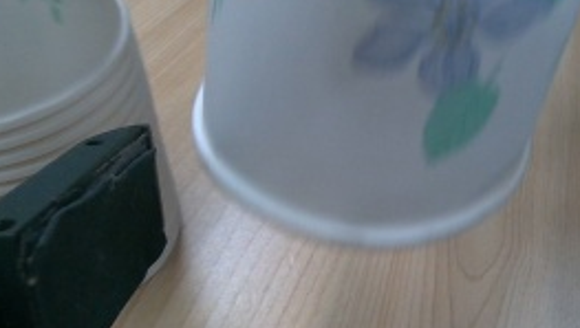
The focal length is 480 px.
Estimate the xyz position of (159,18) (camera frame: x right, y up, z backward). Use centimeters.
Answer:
(-8.0, 9.1, -30.8)

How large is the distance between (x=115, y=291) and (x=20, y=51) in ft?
0.19

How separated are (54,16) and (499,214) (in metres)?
0.20

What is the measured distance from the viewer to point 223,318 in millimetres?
188

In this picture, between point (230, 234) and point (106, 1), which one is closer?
point (106, 1)

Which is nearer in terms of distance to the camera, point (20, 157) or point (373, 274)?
point (20, 157)

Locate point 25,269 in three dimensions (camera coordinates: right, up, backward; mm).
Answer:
(-34, -14, -66)

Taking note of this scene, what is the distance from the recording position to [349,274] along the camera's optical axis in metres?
0.20

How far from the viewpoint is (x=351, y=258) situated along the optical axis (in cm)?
20.5

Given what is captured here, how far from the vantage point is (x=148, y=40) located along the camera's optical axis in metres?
0.29

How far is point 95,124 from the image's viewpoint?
0.13 m

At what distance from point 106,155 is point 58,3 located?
1.82 inches

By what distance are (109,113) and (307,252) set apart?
0.346ft

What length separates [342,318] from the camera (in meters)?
0.19

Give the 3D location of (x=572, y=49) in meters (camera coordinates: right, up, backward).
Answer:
(0.199, 0.081, -0.312)

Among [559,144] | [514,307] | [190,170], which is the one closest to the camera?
[514,307]

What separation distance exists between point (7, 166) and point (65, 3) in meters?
0.04

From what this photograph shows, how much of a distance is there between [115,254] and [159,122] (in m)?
0.18

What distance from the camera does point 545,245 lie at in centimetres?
21.1

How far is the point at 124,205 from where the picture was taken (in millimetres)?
84

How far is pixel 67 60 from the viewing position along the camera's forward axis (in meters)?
0.12

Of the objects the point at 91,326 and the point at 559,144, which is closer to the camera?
the point at 91,326

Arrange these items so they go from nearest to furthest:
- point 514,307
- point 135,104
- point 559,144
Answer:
point 135,104 < point 514,307 < point 559,144
